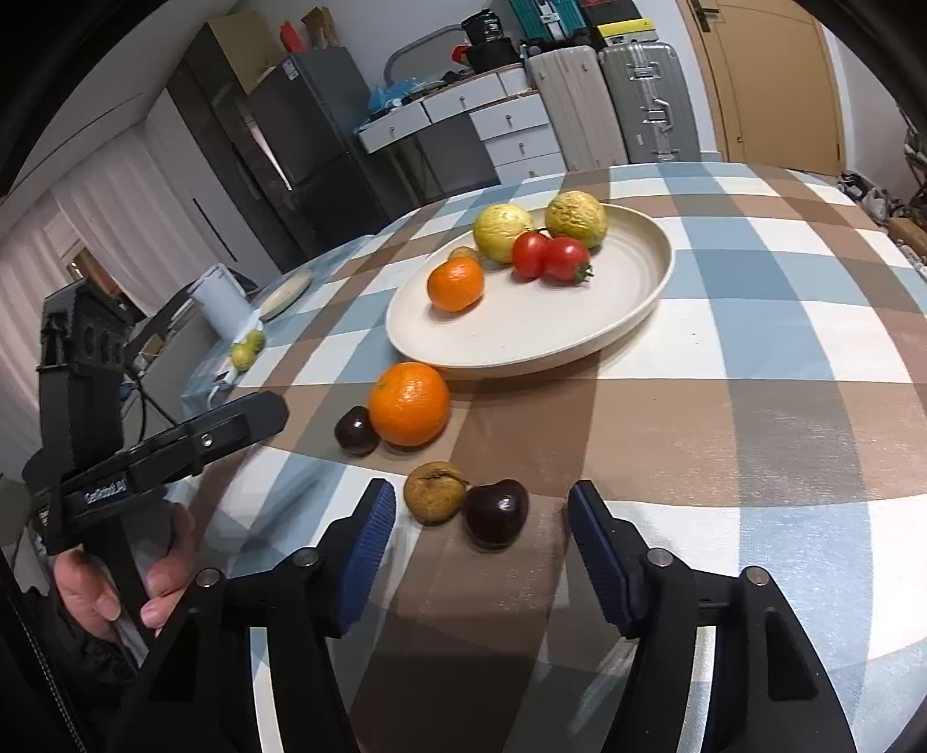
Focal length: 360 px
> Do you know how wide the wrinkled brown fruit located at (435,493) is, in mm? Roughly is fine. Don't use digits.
Twenty-seven millimetres.
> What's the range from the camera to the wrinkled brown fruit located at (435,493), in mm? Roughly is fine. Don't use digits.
One hundred thirty-five millimetres.
